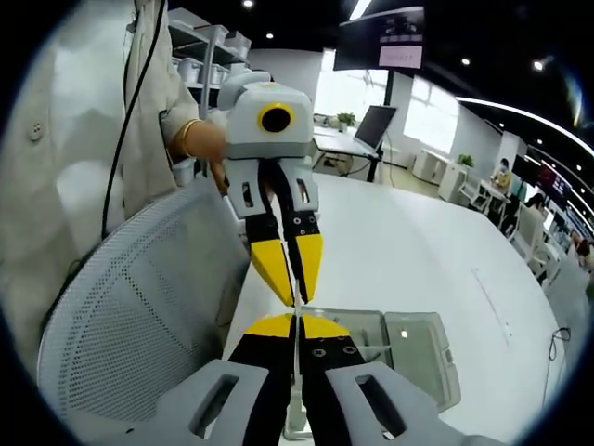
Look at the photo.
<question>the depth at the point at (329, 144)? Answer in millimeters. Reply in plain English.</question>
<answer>From where the picture was taken, the point at (329, 144) is about 814 mm away.</answer>
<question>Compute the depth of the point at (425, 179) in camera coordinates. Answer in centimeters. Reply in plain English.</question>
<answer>The depth of the point at (425, 179) is 368.0 cm.</answer>
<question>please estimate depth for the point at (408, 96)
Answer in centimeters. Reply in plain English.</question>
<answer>Looking through the camera, the point at (408, 96) is about 331.1 cm away.</answer>
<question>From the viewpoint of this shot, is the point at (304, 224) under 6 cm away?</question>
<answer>No</answer>
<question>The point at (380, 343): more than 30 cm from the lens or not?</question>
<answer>No</answer>
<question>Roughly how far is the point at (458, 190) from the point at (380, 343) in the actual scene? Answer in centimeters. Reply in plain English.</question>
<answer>The straight-line distance between the point at (458, 190) and the point at (380, 343) is 371.2 cm.</answer>
